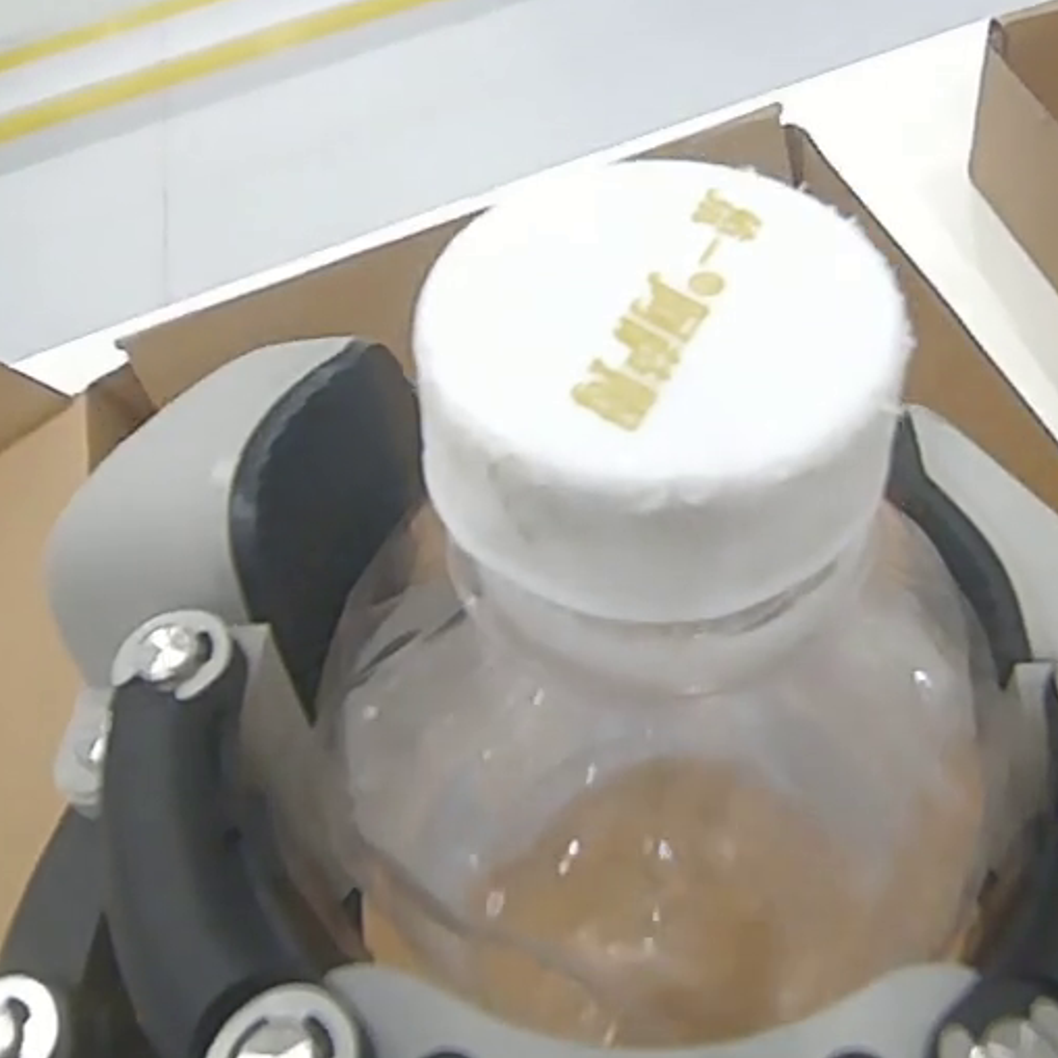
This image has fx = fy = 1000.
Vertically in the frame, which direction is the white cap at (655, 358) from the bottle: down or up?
up
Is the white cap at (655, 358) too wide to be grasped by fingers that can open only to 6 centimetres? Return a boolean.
false
